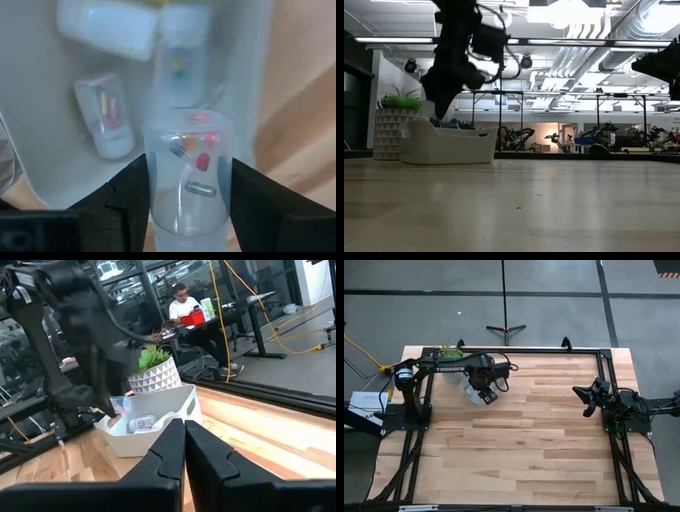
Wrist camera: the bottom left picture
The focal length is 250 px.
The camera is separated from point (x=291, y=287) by 4.549 meters.
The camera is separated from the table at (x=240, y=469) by 0.063 meters.
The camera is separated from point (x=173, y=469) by 0.063 meters.
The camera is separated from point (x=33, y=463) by 0.656 meters.
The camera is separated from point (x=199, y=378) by 0.774 meters.
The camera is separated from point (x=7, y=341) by 2.886 meters.
